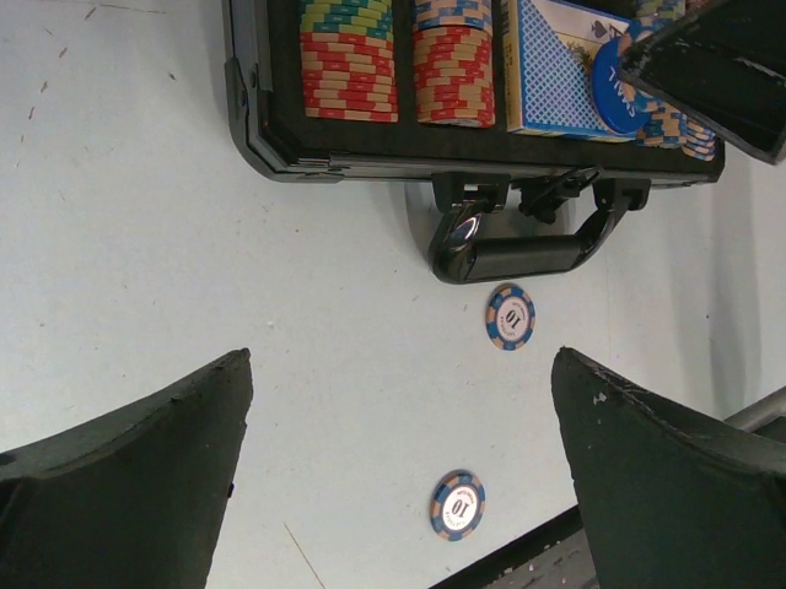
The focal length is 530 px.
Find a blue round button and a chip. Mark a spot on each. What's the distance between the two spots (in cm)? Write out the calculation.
Blue round button: pixel (617, 107), depth ≈ 27.6 cm
Chip: pixel (457, 500), depth ≈ 31.4 cm
Gap in the image plane ≈ 23.5 cm
Depth gap = 31.4 - 27.6 = 3.8 cm
Distance = sqrt(gap in the image plane^2 + depth gap^2) = sqrt(23.5^2 + 3.8^2) = 23.8 cm
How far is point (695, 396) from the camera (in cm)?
46.3
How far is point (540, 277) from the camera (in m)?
0.347
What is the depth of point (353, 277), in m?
0.272
